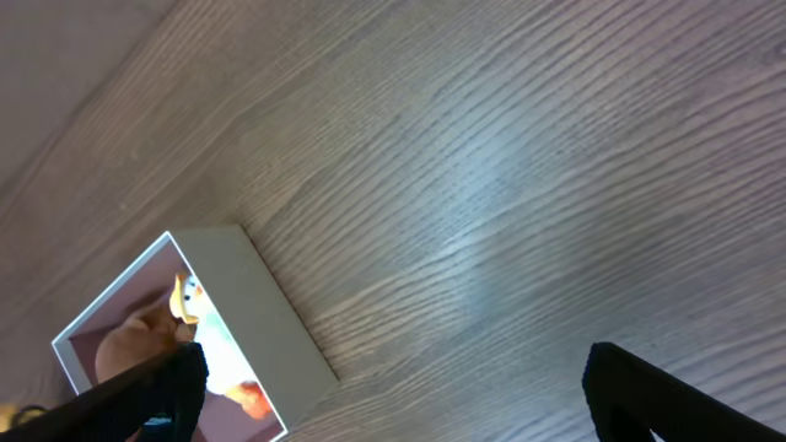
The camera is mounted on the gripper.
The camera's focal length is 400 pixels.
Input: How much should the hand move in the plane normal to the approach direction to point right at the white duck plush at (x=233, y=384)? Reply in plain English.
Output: The sideways and vertical offset from the gripper's axis to the white duck plush at (x=233, y=384) is 138 millimetres to the left and 206 millimetres down.
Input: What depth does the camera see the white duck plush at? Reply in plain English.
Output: By my estimate, the white duck plush is 349 millimetres from the camera.
